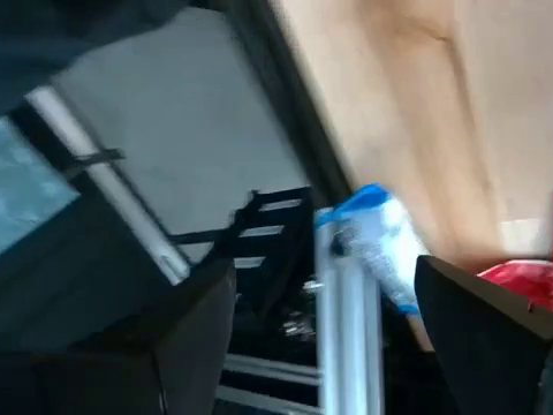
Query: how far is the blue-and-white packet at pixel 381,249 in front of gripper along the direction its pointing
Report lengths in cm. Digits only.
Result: 4
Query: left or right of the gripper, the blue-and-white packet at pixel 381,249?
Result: right
